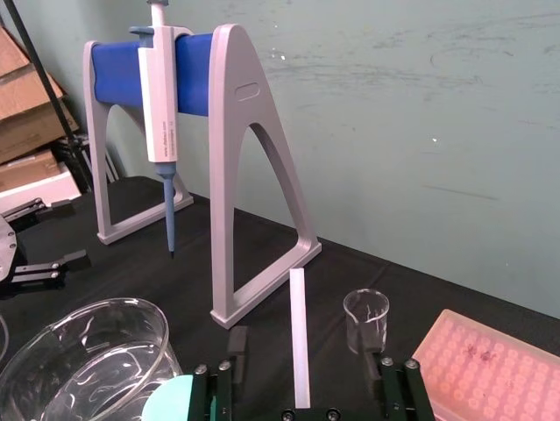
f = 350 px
**Does the gap between the lens and the surface at (x=112, y=154) exceed 80 cm?
Options: Yes | No**
Yes

**The surface at (x=513, y=409) and the surface at (x=442, y=40): which one is nearer to the camera?
Options: the surface at (x=513, y=409) | the surface at (x=442, y=40)**
the surface at (x=513, y=409)

**Would the surface at (x=415, y=56) be farther from the viewpoint than the surface at (x=458, y=339)?
Options: No | Yes**
Yes

**Judging by depth only, is the surface at (x=265, y=346) nearer to the viewer than the surface at (x=95, y=224)?
Options: Yes | No**
Yes

**The surface at (x=458, y=339) from the surface at (x=112, y=154), distance?
Options: 325.9 cm | 168.3 cm**
168.3 cm

